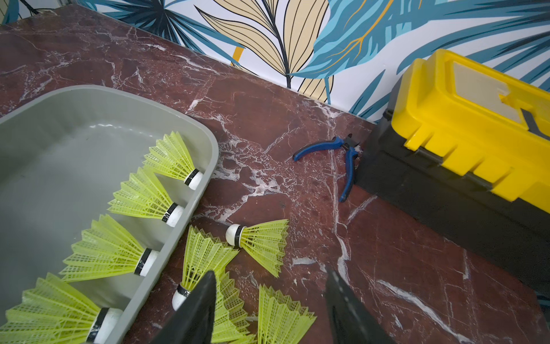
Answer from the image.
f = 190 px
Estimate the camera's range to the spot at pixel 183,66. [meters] 0.449 m
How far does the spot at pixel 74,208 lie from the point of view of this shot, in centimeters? 24.9 cm
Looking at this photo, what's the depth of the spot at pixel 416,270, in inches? 11.3 in
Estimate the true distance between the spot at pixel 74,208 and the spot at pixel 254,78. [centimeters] 40.2 cm
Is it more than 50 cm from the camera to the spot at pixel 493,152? no
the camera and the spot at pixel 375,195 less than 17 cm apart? no
